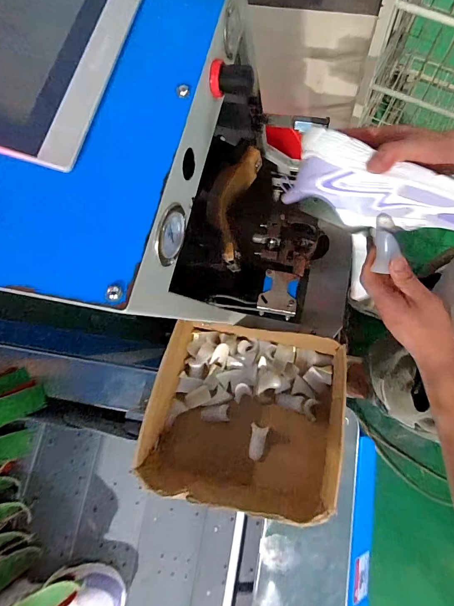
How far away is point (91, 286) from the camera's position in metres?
0.258

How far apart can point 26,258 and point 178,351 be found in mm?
495

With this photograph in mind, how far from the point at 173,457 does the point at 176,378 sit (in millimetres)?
133

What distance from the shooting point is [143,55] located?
10.02 inches

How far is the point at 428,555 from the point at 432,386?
171.8 cm

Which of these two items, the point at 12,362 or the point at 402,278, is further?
the point at 12,362

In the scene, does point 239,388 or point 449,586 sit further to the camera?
point 449,586

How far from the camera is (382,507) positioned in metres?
1.762

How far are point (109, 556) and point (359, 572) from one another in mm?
471

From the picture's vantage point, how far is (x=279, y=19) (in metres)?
0.720

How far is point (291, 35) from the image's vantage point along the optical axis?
76.2 centimetres

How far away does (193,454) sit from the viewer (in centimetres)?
72.2

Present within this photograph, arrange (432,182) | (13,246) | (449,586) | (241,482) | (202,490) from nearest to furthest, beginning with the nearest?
(13,246), (432,182), (202,490), (241,482), (449,586)

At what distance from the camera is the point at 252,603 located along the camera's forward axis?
2.376 ft

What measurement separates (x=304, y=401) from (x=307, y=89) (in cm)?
93.4

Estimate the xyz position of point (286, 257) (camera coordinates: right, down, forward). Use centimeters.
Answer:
(13.4, -10.9, 70.1)

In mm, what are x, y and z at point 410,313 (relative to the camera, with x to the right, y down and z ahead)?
(215, 7, 368)

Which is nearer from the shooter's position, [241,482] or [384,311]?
[384,311]

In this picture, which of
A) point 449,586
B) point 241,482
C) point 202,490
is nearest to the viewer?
point 202,490

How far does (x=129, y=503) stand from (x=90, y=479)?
88 millimetres

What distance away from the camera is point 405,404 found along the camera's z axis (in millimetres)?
585

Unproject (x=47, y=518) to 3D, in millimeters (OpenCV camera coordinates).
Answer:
(-315, 371, 799)

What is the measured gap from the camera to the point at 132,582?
77.3cm
